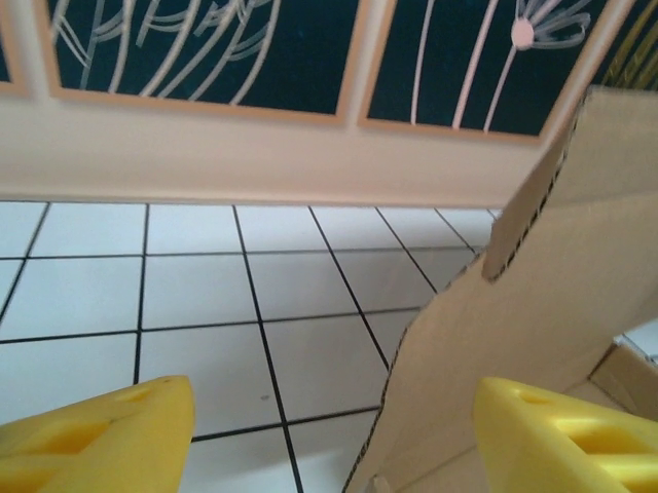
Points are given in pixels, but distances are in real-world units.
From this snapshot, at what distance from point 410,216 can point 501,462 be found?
51.6 cm

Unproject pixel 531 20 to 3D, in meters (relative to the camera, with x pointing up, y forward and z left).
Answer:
(0.297, 0.522, -0.265)

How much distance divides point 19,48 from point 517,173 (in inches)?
26.94

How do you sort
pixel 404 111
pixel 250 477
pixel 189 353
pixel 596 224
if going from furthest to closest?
pixel 404 111
pixel 189 353
pixel 250 477
pixel 596 224

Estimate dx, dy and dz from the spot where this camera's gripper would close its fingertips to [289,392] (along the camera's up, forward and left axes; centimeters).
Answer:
(-7.6, 21.7, 3.0)

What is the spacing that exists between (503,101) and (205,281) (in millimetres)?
487

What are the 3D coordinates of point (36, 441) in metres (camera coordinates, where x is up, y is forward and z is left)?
(-0.031, 0.065, 0.047)

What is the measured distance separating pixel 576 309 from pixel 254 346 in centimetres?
23.5

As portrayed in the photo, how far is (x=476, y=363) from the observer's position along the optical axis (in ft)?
0.653

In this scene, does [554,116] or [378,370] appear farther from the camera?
[554,116]

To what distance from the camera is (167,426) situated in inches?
3.16

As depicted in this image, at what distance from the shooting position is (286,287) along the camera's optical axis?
0.407 m

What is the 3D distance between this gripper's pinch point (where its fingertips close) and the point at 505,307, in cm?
10.8

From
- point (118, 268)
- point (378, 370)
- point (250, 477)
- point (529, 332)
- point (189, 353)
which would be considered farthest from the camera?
point (118, 268)

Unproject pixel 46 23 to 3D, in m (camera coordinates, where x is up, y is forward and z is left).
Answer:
(0.214, 0.383, 0.266)

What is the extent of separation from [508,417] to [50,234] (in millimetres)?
448

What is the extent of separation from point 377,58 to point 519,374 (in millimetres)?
398

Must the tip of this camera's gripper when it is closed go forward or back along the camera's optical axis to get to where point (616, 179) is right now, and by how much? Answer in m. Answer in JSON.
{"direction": "forward", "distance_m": 0.055}

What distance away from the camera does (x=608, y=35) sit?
571 mm

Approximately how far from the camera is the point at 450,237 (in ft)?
1.821

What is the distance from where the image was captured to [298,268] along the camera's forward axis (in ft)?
1.429

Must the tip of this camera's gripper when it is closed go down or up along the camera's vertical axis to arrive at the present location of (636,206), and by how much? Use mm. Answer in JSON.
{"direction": "up", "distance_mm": 53}

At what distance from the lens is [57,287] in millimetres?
348

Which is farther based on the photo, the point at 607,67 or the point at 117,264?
the point at 607,67

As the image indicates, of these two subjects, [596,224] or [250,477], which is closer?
[596,224]

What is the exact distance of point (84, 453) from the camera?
6.1 cm

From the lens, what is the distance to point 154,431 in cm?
7.5
